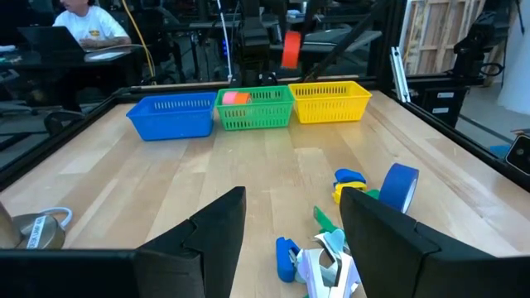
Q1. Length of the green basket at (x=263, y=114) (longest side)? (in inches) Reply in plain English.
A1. 5.5 inches, roughly.

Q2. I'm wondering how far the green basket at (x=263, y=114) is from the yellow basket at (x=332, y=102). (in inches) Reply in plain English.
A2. That's roughly 5.3 inches.

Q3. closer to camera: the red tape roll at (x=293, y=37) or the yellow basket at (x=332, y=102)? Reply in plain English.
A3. The red tape roll is closest.

